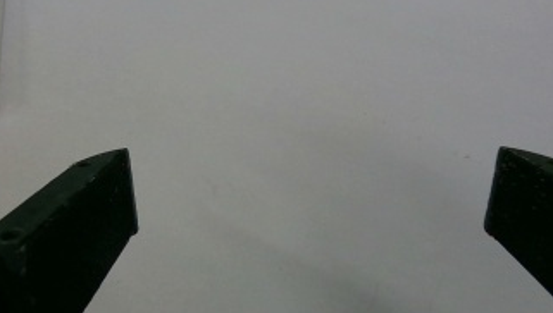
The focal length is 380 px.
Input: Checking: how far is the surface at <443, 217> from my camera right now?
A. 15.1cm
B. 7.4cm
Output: A. 15.1cm
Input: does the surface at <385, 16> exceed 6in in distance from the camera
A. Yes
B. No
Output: A. Yes
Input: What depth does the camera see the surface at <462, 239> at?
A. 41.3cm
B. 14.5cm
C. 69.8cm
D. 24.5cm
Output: B. 14.5cm
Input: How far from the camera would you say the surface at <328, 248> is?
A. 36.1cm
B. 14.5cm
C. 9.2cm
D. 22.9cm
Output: B. 14.5cm
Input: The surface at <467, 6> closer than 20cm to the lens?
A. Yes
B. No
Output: B. No
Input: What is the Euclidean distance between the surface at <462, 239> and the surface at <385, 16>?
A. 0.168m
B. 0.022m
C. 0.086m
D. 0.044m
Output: A. 0.168m
